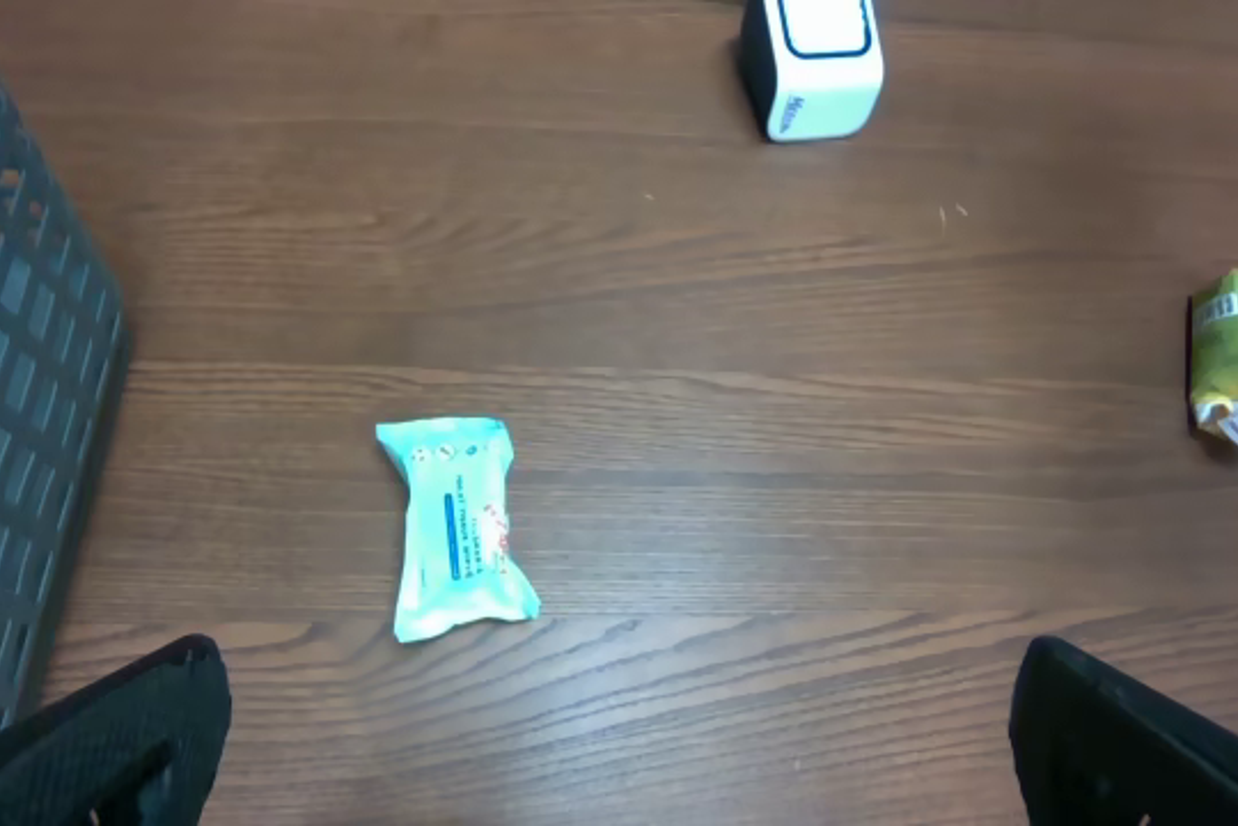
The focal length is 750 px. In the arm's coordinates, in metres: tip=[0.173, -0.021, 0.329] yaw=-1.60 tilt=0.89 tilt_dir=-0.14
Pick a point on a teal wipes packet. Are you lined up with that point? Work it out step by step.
Teal wipes packet: at (464, 586)
Going straight down, the gripper lands at: (515, 737)
Offset right in the picture ≈ -0.032 m
Offset up in the picture ≈ 0.073 m
Picture right, in the arm's axes = (cos(yaw), sin(yaw)) = (cos(-1.60), sin(-1.60)) = (-0.029, -1.000)
Picture up, in the arm's axes = (-sin(yaw), cos(yaw)) = (1.000, -0.029)
Move = offset right * picture right + offset up * picture up = -0.032 * (-0.029, -1.000) + 0.073 * (1.000, -0.029) = (0.074, 0.030) m
Goal = tip + move = (0.173, -0.021) + (0.074, 0.030) = (0.247, 0.009) m
Length of the move = sqrt(0.074^2 + 0.030^2) = 0.080 m
Lined up (within 0.02 m)? 0.080 >= 0.02, so no
